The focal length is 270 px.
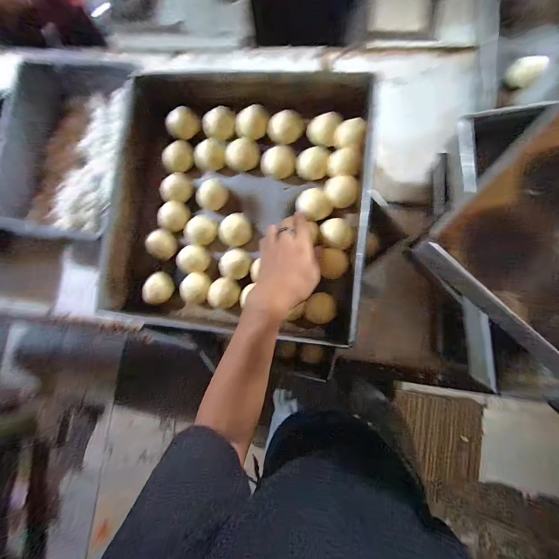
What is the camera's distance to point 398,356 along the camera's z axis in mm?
581

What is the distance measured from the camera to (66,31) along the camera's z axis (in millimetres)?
851

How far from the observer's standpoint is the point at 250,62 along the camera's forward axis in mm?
631

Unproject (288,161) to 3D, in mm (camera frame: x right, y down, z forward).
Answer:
(15, -204, 466)

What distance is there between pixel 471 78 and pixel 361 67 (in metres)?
0.232

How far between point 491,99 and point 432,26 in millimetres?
1751

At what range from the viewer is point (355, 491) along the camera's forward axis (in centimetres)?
50.8

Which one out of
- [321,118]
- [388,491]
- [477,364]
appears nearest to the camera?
[477,364]

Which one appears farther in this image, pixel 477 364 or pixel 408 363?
pixel 408 363

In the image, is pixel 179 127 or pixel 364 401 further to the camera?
pixel 364 401

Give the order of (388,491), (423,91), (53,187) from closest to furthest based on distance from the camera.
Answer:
1. (388,491)
2. (423,91)
3. (53,187)

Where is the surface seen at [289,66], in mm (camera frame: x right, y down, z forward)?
(25, -498, 628)

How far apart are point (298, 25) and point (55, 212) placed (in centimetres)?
98.3

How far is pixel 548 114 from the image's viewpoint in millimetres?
323

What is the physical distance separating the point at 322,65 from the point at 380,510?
3.120ft

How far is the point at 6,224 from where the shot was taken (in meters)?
0.643

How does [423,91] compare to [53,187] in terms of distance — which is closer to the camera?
[423,91]

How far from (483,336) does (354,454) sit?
1.124 feet

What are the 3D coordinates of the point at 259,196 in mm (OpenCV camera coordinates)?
(-34, -145, 468)

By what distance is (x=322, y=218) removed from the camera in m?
0.447

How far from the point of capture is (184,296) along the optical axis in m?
0.468

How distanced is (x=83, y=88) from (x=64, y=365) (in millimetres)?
722

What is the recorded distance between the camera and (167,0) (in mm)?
1958
